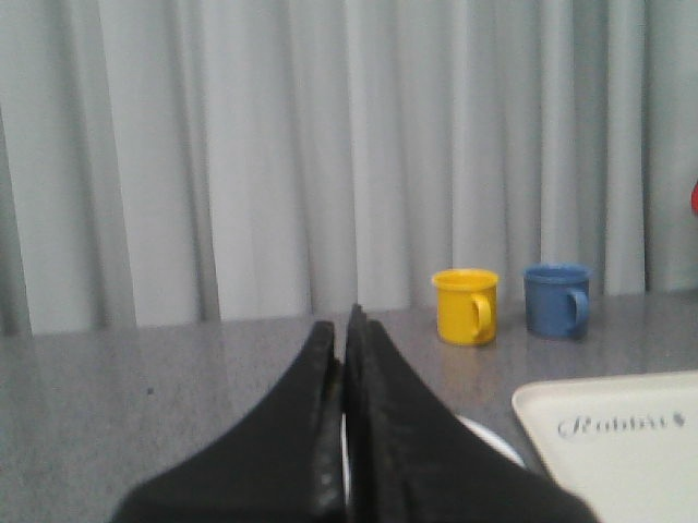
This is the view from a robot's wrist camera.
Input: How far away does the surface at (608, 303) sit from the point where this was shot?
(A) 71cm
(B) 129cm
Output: (A)
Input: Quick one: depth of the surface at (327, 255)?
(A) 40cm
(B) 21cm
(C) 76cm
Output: (C)
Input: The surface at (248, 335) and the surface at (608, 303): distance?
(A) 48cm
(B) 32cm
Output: (A)
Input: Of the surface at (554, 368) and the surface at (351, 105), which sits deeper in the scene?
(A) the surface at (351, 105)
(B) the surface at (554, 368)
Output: (A)
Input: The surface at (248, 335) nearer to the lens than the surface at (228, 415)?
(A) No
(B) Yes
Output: (A)
